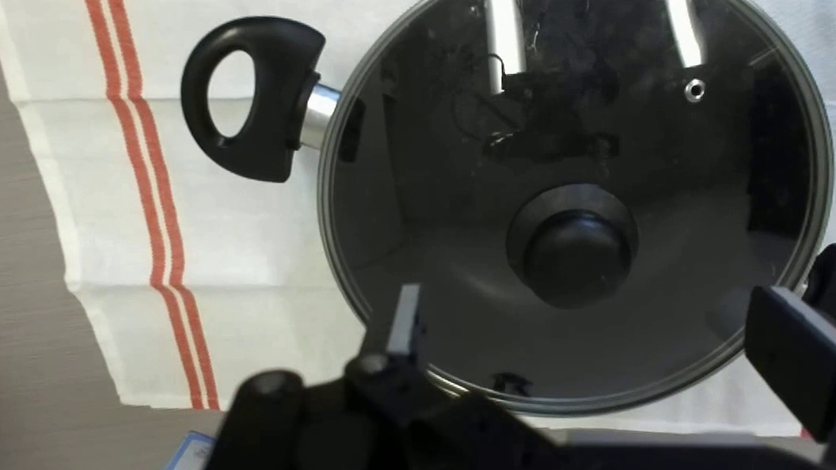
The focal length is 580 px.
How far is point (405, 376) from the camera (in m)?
0.111
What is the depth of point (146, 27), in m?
0.363
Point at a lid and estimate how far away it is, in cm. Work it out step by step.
Position in the image: (443, 191)
Endpoints: (320, 185), (830, 185)
Span in the image = 830 - 320 = 510 px
True span ≈ 24.6 cm
Depth = focal length × true span / span in the image = 580 × 24.6 / 510 = 28.0 cm
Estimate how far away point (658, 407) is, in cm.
47.3
